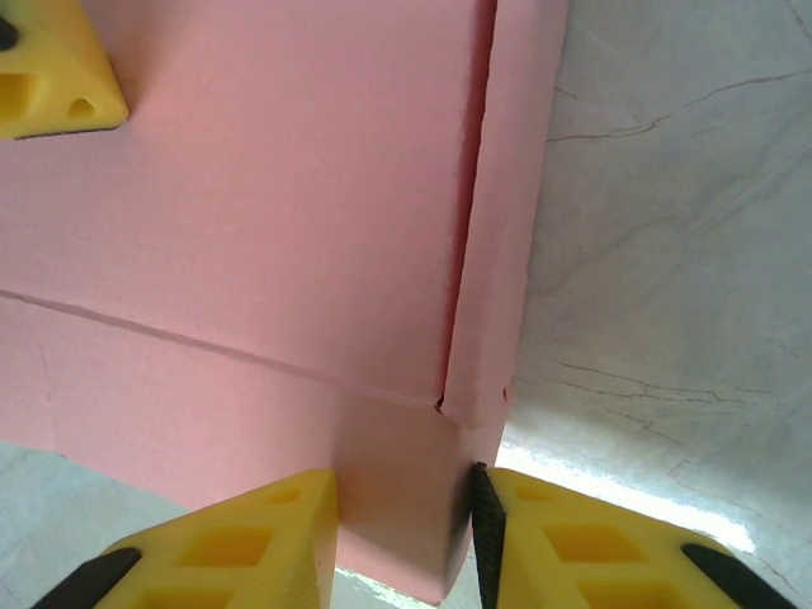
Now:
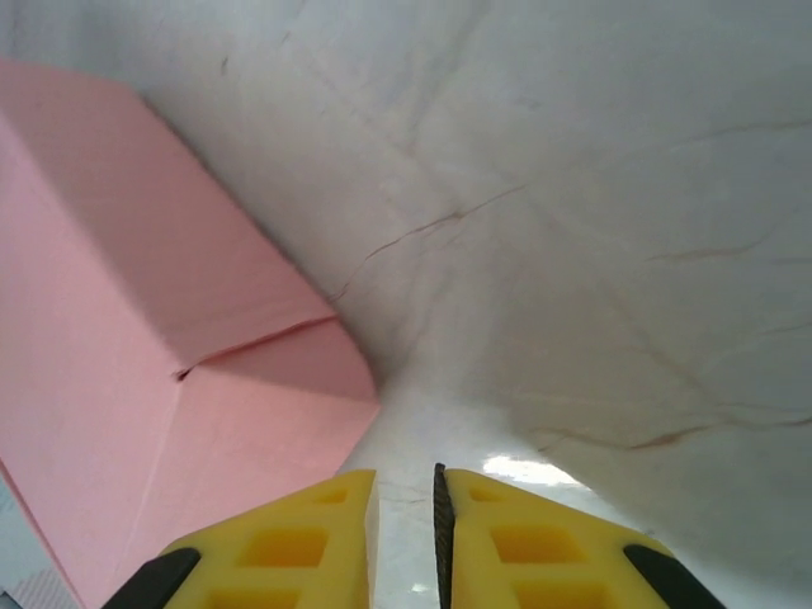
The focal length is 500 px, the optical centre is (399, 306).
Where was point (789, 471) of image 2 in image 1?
out of view
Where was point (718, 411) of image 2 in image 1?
out of view
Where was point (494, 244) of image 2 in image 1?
out of view
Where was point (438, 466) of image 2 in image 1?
on the gripper
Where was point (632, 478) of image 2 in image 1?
out of view
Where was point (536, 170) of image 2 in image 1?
out of view
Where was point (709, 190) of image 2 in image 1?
out of view
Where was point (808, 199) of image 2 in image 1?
out of view
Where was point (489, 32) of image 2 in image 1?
out of view
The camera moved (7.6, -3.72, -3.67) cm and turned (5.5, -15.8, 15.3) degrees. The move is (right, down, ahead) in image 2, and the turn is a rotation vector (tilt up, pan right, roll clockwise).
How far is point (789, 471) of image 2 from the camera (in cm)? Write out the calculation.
Same point in image 1: out of view, so can't triangulate
Estimated depth ≈ 7.4 cm
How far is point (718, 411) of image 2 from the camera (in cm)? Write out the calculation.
Same point in image 1: out of view, so can't triangulate
Estimated depth ≈ 7.8 cm
